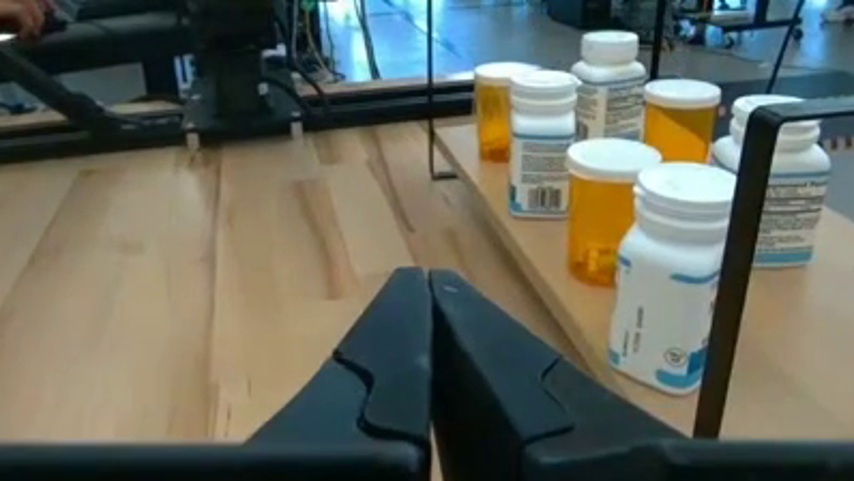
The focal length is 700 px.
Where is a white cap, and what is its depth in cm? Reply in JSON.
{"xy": [601, 159], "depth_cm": 34.1}
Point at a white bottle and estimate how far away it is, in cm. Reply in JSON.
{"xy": [683, 192], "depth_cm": 26.1}
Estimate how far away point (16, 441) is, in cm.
33.9
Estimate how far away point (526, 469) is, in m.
0.061
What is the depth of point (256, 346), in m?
0.401
